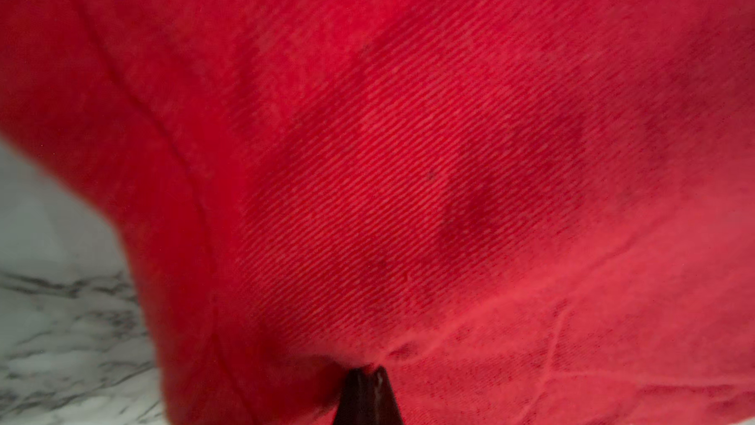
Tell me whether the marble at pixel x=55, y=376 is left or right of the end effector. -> left
